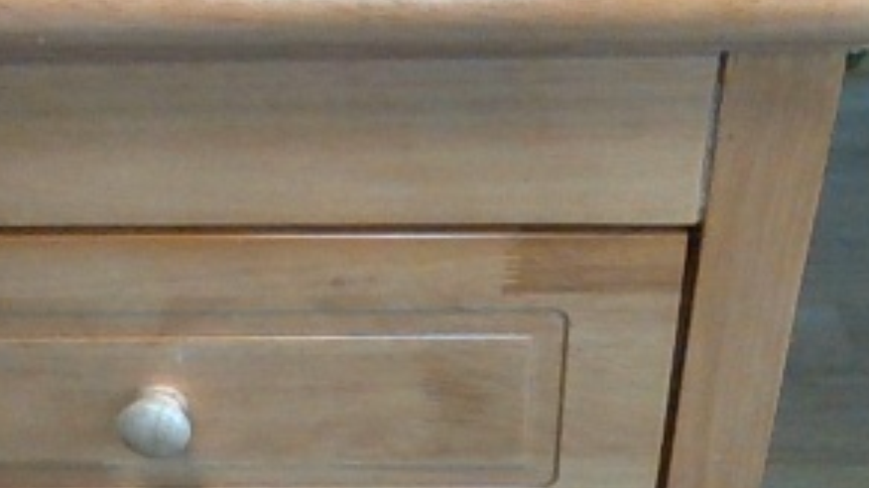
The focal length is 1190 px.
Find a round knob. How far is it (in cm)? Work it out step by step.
Position in the image: (159, 427)
Endpoints: (117, 422), (191, 422)
Size in pixels = 191 − 117 = 74 px
True size ≈ 2.6 cm
Depth = focal length × true size ÷ size in pixels = 1190 × 2.6 ÷ 74 = 41.8 cm
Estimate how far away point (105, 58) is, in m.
0.36
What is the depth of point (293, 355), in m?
0.42
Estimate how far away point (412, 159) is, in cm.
37.7
